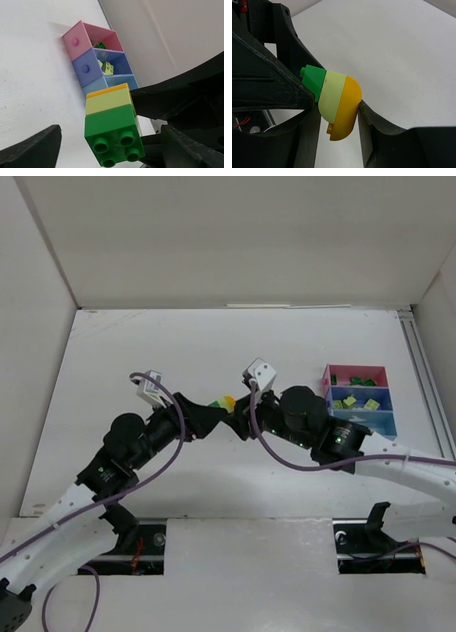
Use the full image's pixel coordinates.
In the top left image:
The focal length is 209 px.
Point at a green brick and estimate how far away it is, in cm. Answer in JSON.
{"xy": [113, 133], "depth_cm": 12.3}
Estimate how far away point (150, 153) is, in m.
0.162
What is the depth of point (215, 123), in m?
0.182
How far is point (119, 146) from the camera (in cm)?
12.9
